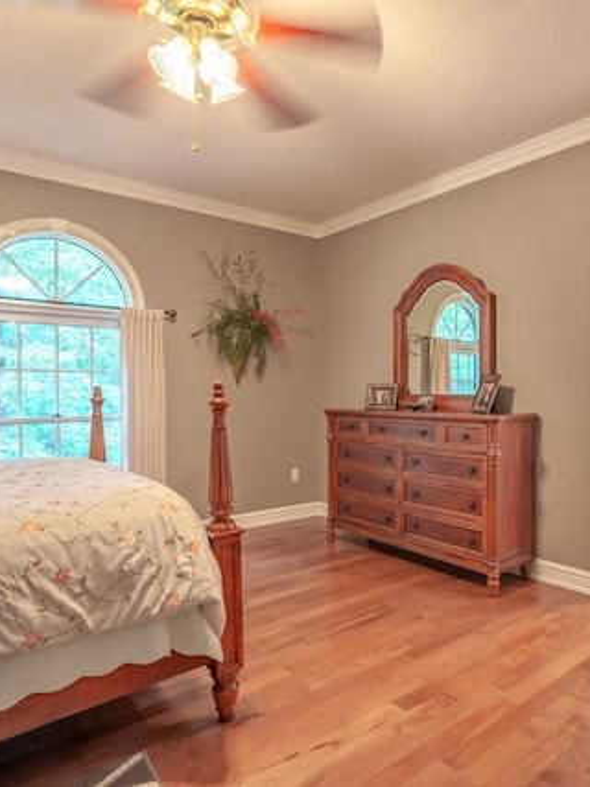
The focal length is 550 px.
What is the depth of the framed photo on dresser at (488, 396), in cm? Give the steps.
Edges: (493, 373), (480, 414)
Real span ≈ 27.5 cm
Span in pixels = √((493 - 480)² + (414 - 373)²) = 43 px
Depth = focal length × real span / span in pixels = 550 × 27.5 / 43 = 351.7 cm
